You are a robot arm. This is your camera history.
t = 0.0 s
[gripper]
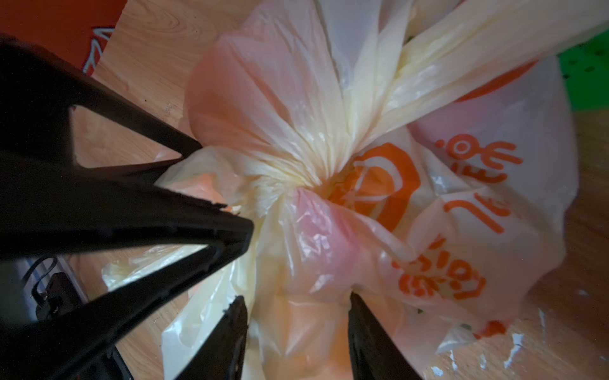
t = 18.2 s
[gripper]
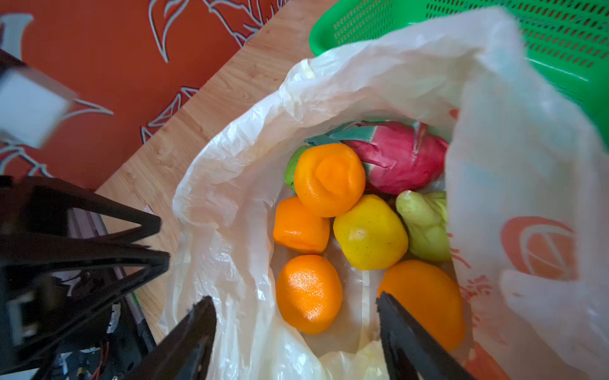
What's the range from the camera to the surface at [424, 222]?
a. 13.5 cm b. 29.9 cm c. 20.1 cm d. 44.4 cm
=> c.
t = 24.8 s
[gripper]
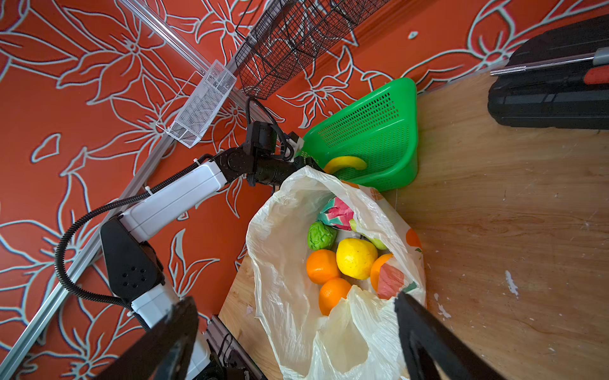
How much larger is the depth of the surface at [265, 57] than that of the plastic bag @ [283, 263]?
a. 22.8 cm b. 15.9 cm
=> a.
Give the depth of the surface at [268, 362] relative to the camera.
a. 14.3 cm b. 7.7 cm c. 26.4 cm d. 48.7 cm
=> d.
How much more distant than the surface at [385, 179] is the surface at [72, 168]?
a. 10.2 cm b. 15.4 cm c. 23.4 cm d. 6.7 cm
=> b.
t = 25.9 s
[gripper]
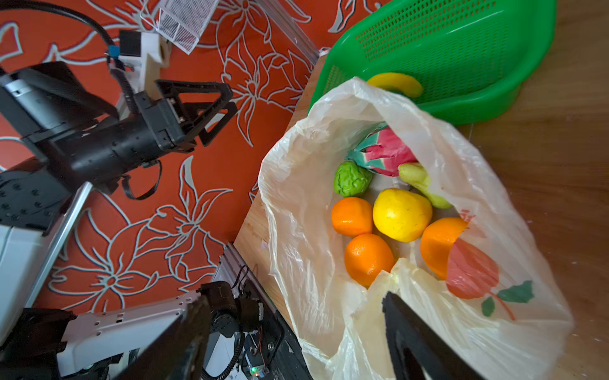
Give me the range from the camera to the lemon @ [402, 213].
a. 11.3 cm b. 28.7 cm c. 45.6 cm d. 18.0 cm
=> b.
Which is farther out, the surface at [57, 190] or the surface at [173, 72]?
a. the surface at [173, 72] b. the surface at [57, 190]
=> a.
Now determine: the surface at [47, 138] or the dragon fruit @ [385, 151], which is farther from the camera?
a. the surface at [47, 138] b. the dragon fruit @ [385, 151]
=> b.
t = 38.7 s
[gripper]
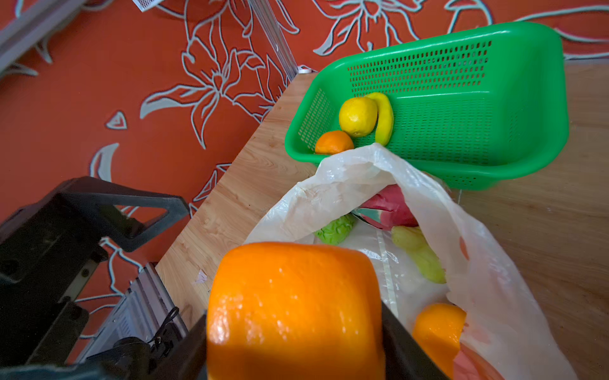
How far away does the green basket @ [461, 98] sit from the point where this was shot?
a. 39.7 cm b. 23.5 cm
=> a.
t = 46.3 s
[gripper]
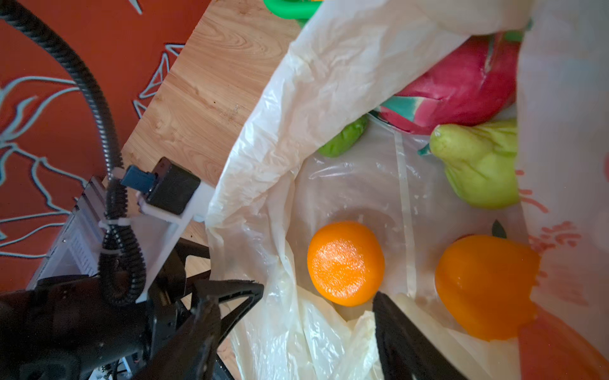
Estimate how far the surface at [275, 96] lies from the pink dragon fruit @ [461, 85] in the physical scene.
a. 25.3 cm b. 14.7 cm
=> b.
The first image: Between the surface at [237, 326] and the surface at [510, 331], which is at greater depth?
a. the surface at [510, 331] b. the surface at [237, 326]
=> a.
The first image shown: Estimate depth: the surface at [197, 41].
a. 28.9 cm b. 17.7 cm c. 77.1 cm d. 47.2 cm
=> a.
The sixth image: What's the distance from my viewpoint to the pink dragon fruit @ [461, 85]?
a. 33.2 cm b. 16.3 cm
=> b.
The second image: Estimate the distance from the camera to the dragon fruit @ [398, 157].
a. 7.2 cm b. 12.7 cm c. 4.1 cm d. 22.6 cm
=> d.
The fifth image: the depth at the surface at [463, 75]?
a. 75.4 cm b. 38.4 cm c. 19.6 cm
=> b.
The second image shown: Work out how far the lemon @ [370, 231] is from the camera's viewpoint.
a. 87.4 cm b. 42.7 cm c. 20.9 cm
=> c.
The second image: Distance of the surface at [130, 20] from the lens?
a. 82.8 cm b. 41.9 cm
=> b.
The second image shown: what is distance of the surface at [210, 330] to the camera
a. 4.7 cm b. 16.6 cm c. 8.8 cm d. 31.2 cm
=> c.
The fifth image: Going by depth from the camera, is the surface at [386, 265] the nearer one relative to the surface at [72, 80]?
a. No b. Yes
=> b.
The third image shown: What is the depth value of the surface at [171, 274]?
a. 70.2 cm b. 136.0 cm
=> a.
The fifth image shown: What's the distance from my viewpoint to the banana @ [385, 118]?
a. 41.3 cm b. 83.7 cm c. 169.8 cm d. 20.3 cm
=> a.
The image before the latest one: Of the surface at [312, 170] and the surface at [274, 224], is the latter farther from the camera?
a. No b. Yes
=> a.
